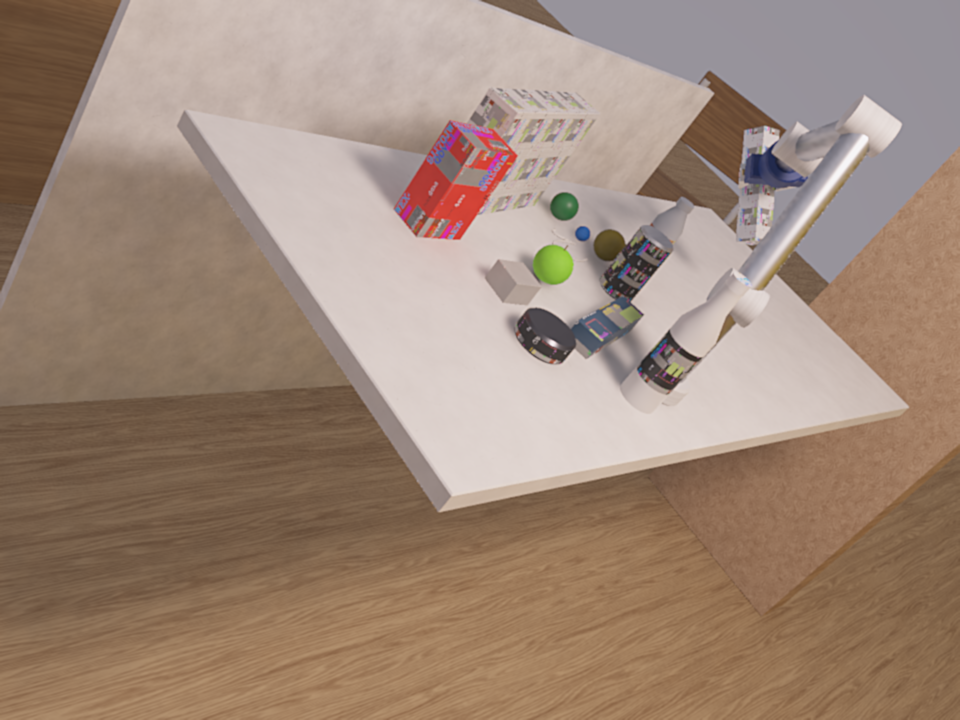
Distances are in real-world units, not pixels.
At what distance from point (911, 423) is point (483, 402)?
1670 mm

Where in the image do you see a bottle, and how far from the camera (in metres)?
(681,348), 1.352 metres

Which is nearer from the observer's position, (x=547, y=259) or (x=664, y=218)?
(x=547, y=259)

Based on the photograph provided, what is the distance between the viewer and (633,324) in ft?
5.122

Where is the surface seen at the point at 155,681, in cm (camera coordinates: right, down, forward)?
(-51.6, 51.2, 159.2)

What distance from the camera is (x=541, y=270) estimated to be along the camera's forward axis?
59.92 inches

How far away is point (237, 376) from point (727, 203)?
4.377 m

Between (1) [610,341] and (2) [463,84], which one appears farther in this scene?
(2) [463,84]

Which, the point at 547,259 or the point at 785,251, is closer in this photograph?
the point at 785,251

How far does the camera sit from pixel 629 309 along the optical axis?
155.9 centimetres

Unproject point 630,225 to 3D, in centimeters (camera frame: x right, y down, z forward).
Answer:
(30.0, -26.8, 199.4)

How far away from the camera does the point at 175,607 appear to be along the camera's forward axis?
171.5cm

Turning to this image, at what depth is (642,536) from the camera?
2712 millimetres

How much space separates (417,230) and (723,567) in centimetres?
177.3

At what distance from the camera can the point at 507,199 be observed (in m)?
1.647

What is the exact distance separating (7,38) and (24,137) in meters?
0.246

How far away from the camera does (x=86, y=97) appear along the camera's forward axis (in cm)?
145.9

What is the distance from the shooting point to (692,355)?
1354 millimetres
